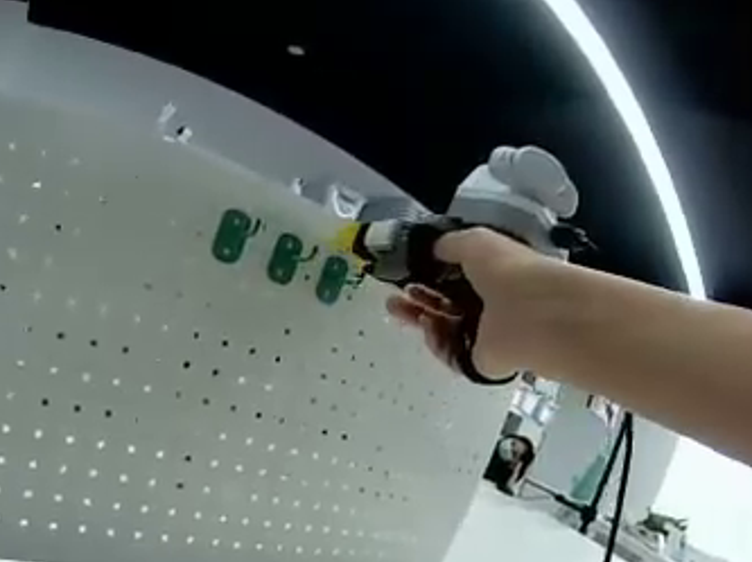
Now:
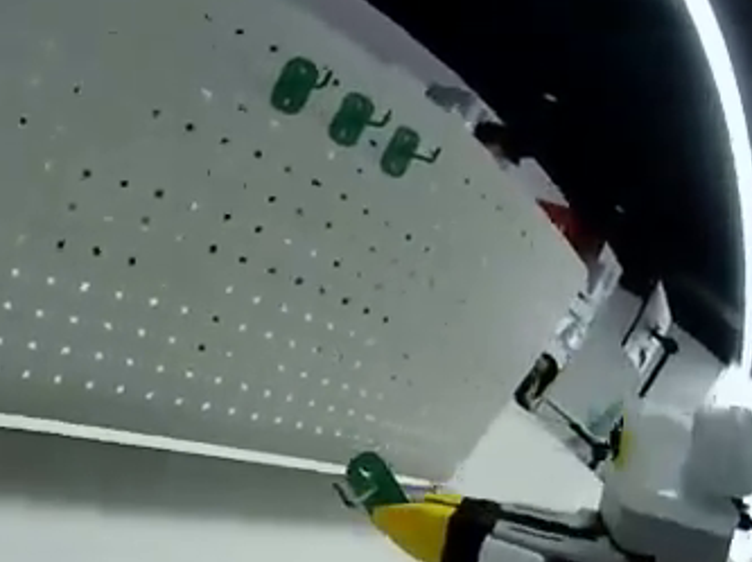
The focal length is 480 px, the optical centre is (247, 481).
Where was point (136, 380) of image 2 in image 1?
[124, 521]
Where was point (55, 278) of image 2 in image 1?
[42, 432]
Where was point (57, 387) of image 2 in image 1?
[53, 532]
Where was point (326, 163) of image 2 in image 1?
[268, 303]
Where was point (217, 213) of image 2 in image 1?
[178, 361]
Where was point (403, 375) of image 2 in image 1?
[370, 487]
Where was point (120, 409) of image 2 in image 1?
[113, 550]
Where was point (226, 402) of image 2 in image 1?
[209, 534]
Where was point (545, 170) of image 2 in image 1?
hidden
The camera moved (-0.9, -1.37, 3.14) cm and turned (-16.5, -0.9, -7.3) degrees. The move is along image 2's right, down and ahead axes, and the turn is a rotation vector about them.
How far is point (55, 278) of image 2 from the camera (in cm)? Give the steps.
In image 1: (42, 432)
Lens distortion: too large to triangulate
Depth by eye ≈ 28.9 cm
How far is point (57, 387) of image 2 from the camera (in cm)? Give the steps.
In image 1: (53, 532)
Lens distortion: too large to triangulate
Depth by eye ≈ 34.6 cm
